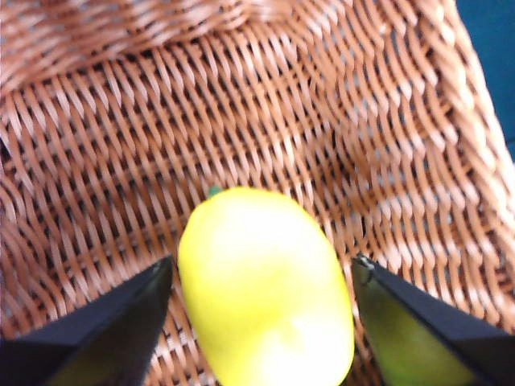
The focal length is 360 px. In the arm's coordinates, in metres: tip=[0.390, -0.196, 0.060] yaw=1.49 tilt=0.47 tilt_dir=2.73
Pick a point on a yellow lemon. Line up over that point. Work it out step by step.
Yellow lemon: at (265, 290)
Going straight down, the gripper lands at: (266, 281)
Gap right in the image ≈ -0.002 m
Gap up in the image ≈ -0.001 m
Image right, in the arm's axes = (cos(yaw), sin(yaw)) = (cos(1.49), sin(1.49)) = (0.081, 0.997)
Image up, in the arm's axes = (-sin(yaw), cos(yaw)) = (-0.997, 0.081)
Move = gap right × image right + gap up × image up = -0.002 × (0.081, 0.997) + (-0.001) × (-0.997, 0.081) = (0.001, -0.002) m
New position = tip + move = (0.390, -0.196) + (0.001, -0.002) = (0.391, -0.198) m
Length of the move = √(0.001² + (-0.002)²) = 0.002 m
Lined up before moving (within 0.02 m)? 0.002 < 0.02, so yes
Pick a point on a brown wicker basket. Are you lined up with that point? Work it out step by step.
Brown wicker basket: at (241, 120)
Going straight down, the gripper lands at: (266, 281)
Gap right in the image ≈ -0.004 m
Gap up in the image ≈ 0.067 m
Image right, in the arm's axes = (cos(yaw), sin(yaw)) = (cos(1.49), sin(1.49)) = (0.081, 0.997)
Image up, in the arm's axes = (-sin(yaw), cos(yaw)) = (-0.997, 0.081)
Move = gap right × image right + gap up × image up = -0.004 × (0.081, 0.997) + 0.067 × (-0.997, 0.081) = (-0.067, 0.001) m
New position = tip + move = (0.390, -0.196) + (-0.067, 0.001) = (0.323, -0.195) m
Length of the move = √((-0.067)² + 0.001²) = 0.067 m
Lined up (within 0.02 m)? 0.067 ≥ 0.02, so no
